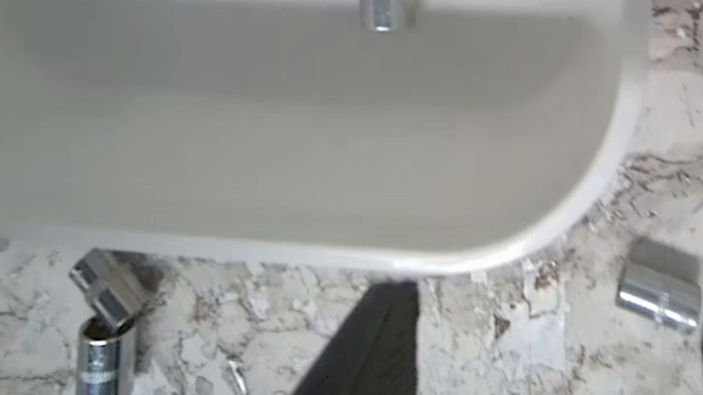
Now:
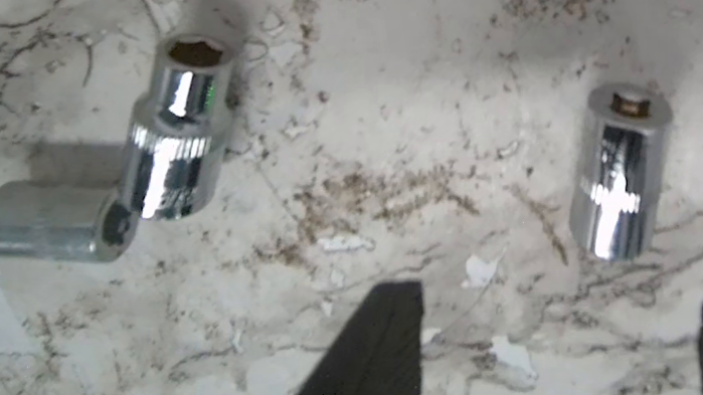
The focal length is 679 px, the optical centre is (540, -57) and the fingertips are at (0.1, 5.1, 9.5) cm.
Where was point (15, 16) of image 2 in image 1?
[668, 156]
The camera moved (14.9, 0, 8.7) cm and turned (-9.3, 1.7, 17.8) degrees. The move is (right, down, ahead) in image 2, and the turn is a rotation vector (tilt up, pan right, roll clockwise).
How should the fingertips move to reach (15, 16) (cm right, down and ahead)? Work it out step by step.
In image 1: (668, 156)
Lens distortion: small
Corrected for the turn = (668, 156) rotated by (9.3, -1.7, -17.8) degrees = (684, -3)
Parallax in x = 684 - 15 = 669 px
Pixels from centre = 684 - 540 = 144 px
Depth = (focal length * move right - pixels from centre * move ahead) / parallax = (679 * 14.9 - 144 * 8.7) / 669 = (10117.1 - 1252.8) / 669 = 8864.3 / 669 = 13.3 cm
Right of the camera: about -10.4 cm
Down from the camera: about 1.3 cm
Offset = (right, down, depth) - fingertips = (-10.4, 1.3, 13.3) - (0.1, 5.1, 9.5) = (-10.5, -3.8, 3.8) cm
Between the fingers? no
